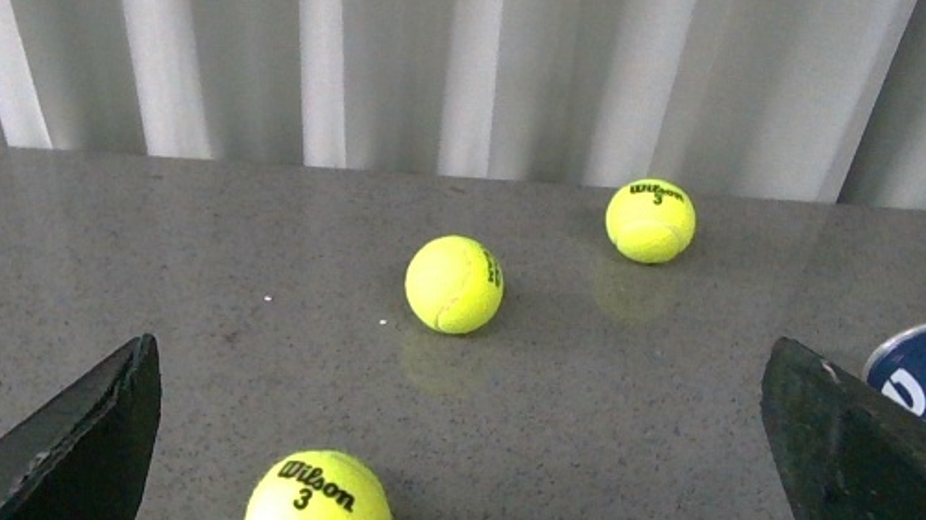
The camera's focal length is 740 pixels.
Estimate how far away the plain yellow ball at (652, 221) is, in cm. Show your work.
True span: about 6.8 cm
Endpoints: (607, 221), (695, 221)
Span in the image = 695 - 607 = 88 px
Distance = focal length * true span / span in the image = 740 * 6.8 / 88 = 57.2 cm
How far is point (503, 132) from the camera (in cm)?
69.5
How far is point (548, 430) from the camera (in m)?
0.45
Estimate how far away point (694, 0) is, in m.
0.61
